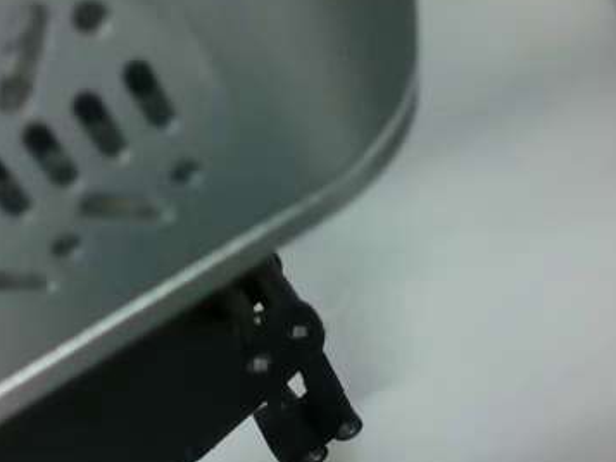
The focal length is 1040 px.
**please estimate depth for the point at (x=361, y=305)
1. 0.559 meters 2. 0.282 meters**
2

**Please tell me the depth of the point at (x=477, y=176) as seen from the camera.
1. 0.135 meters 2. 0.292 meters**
2

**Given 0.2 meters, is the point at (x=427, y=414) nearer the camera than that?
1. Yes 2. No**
2

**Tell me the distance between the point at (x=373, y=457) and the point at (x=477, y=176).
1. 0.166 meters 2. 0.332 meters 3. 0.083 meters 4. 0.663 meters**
3

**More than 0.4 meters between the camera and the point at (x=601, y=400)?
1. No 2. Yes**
1

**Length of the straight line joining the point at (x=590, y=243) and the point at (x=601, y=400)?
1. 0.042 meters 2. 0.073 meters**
1

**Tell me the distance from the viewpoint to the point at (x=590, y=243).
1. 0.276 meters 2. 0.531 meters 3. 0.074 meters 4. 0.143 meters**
1

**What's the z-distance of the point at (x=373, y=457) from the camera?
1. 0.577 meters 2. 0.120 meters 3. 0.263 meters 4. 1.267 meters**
3

